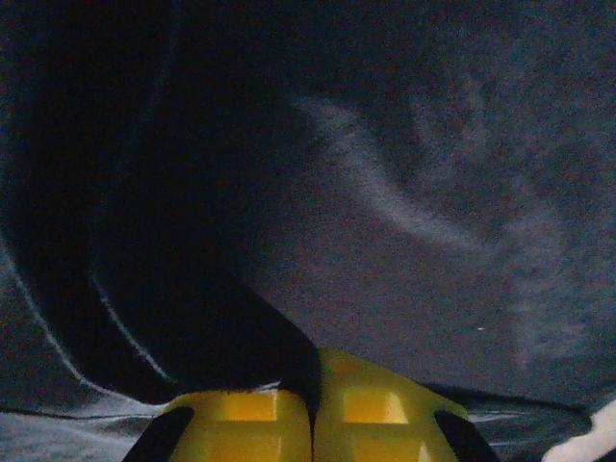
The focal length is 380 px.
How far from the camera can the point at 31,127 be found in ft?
0.274

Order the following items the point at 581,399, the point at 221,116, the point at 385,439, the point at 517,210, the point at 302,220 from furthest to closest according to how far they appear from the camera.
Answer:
the point at 581,399 > the point at 517,210 > the point at 302,220 > the point at 221,116 > the point at 385,439

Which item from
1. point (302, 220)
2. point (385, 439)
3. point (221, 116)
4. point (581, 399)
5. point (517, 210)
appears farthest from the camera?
point (581, 399)

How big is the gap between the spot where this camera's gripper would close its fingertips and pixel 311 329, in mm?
63

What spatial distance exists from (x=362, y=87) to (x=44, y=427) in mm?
163

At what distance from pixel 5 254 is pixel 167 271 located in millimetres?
41

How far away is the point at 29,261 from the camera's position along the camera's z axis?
3.97 inches

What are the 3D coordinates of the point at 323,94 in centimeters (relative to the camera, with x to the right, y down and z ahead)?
(0.4, -3.6, 9.9)

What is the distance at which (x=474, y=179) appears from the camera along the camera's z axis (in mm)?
135

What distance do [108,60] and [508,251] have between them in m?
0.168

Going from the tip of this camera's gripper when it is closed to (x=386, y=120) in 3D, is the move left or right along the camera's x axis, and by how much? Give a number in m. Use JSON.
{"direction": "right", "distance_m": 0.022}

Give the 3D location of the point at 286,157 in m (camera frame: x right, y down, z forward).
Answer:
(-0.006, -0.021, 0.106)

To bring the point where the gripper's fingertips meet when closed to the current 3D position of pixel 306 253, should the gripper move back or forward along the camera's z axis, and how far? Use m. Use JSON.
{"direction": "forward", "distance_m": 0.037}

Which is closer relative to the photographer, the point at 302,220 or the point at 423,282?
the point at 302,220

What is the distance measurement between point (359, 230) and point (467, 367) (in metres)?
0.150

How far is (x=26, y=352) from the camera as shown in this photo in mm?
118

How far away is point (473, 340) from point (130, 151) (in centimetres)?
19.8

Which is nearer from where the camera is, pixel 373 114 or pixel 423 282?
pixel 373 114

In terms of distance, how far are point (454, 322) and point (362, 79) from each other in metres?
0.141

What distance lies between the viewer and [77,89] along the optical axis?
8.2 cm

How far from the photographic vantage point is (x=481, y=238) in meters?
0.156

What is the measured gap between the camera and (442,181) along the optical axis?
13.0 centimetres

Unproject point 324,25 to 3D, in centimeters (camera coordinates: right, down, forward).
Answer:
(0.4, -4.9, 9.0)

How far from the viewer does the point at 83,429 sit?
14.3cm

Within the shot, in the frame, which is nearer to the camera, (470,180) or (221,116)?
(221,116)

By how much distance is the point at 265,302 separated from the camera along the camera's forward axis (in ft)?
0.452

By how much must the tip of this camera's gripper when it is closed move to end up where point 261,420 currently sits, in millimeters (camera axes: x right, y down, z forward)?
(-9, -2, -30)
